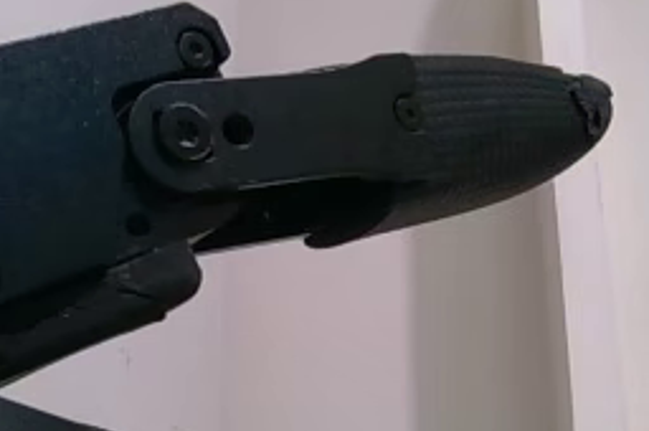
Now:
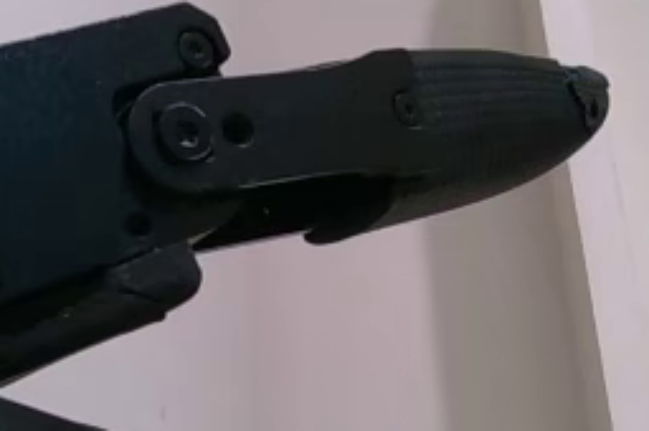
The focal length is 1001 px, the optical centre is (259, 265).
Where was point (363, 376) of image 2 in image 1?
[337, 358]
